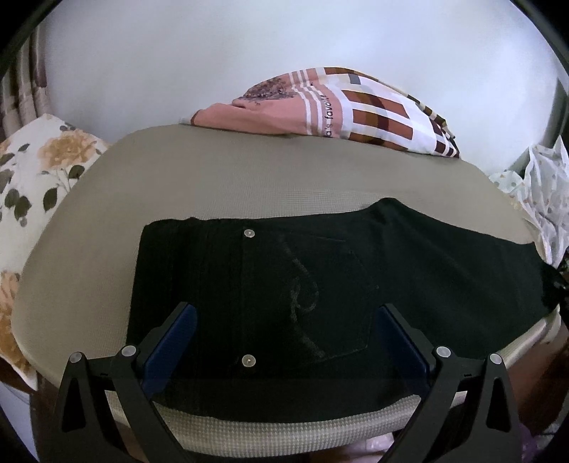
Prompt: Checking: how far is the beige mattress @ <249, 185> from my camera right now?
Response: around 31.6 centimetres

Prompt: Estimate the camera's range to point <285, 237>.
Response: around 21.2 centimetres

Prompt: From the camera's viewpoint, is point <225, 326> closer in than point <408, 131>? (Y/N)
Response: Y

